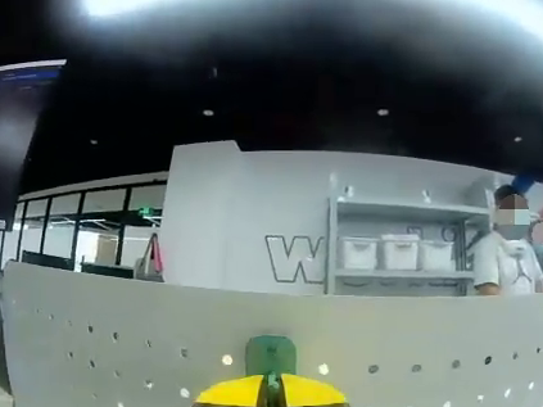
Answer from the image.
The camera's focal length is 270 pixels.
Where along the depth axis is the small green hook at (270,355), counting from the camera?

11.4 cm

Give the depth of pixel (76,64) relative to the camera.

176.7 cm

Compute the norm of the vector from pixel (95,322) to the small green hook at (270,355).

12.1 cm

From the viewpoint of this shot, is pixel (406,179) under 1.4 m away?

no

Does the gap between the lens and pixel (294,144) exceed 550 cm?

no

